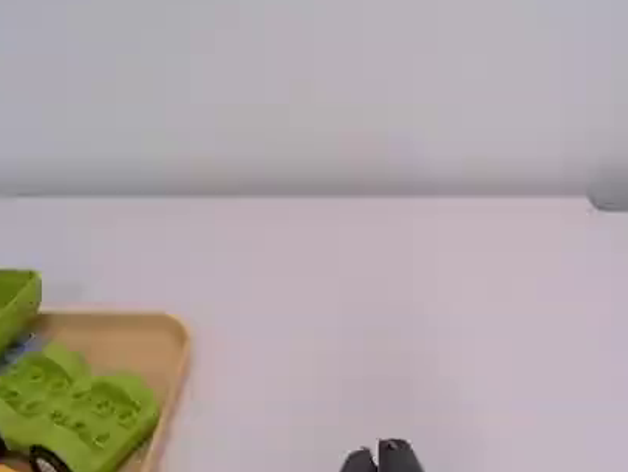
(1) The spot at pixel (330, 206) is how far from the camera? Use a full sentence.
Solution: From where the picture was taken, the spot at pixel (330, 206) is about 0.557 meters away.
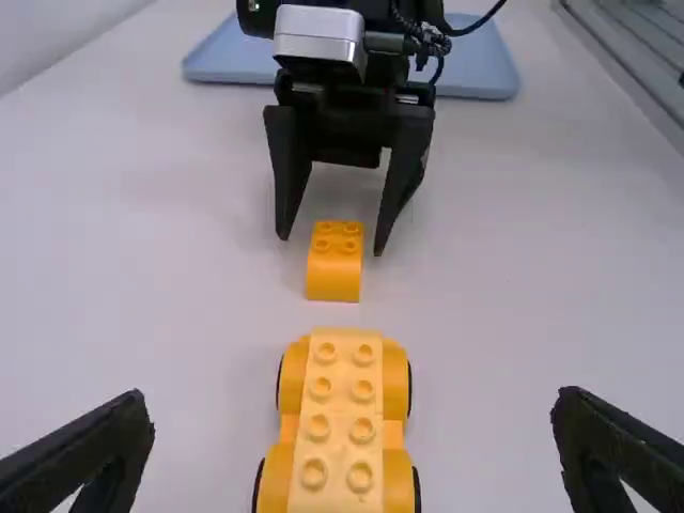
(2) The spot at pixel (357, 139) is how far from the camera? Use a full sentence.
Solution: From where the picture was taken, the spot at pixel (357, 139) is about 0.281 meters away.
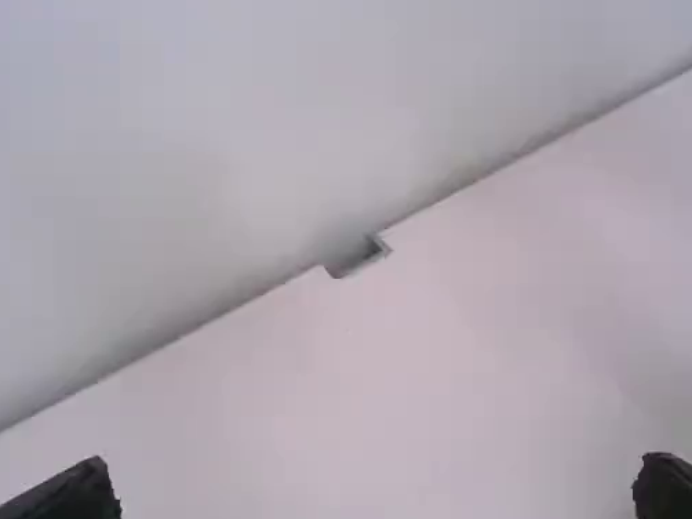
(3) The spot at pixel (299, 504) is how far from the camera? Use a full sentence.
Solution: From where the picture was taken, the spot at pixel (299, 504) is about 0.377 meters away.
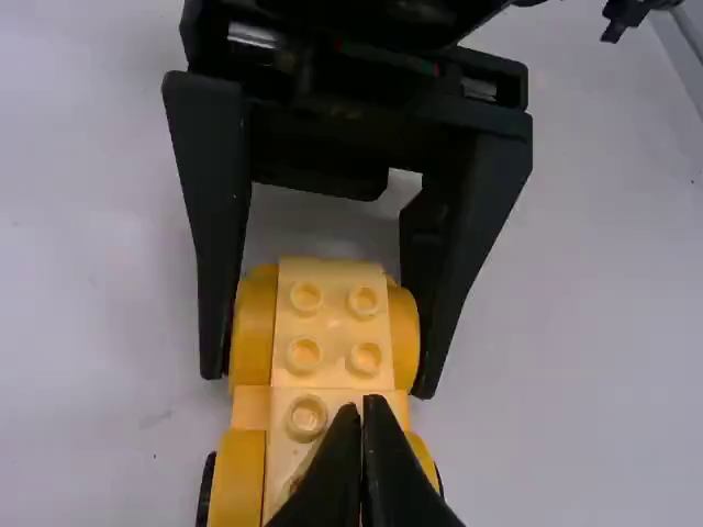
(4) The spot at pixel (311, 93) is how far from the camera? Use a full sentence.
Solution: From where the picture was taken, the spot at pixel (311, 93) is about 0.109 meters away.
